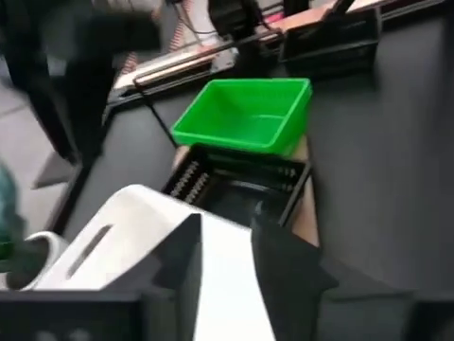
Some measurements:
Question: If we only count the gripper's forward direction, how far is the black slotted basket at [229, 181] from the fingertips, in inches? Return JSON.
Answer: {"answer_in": 11.1}

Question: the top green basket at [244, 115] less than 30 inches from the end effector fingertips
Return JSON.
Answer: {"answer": true}

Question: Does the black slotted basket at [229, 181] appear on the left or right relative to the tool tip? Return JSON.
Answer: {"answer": "right"}

